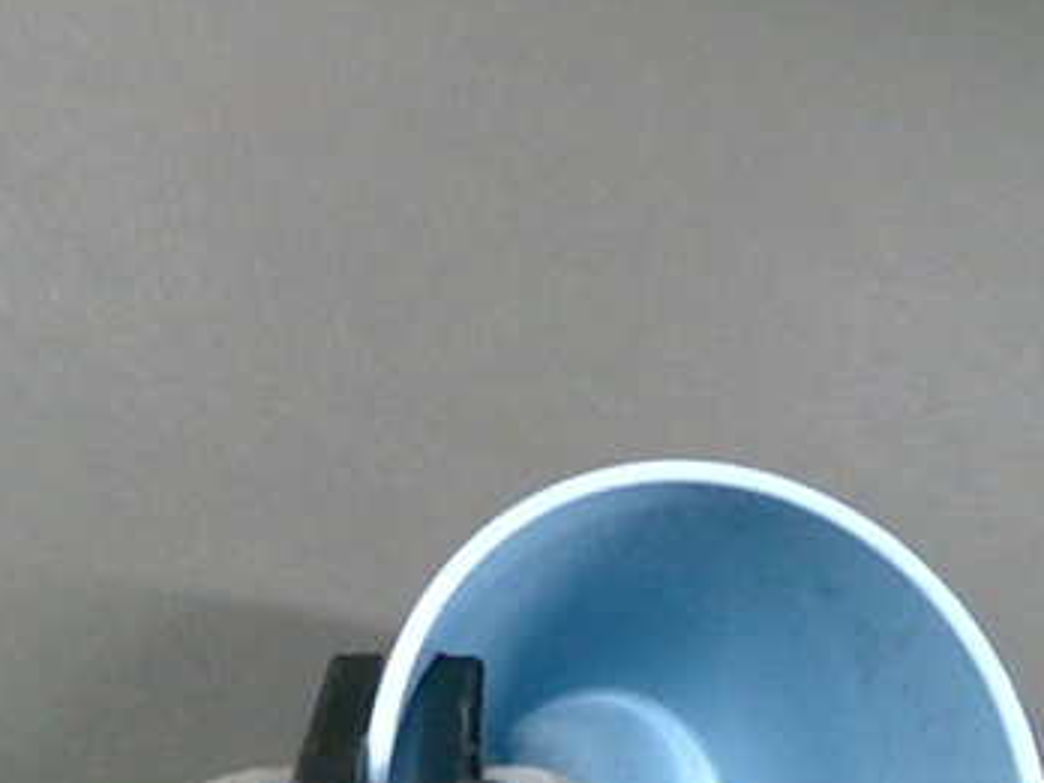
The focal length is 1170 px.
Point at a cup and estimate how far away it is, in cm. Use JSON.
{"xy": [772, 700], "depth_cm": 19.1}
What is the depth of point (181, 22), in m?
0.272
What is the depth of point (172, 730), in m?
0.247
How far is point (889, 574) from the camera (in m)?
0.160
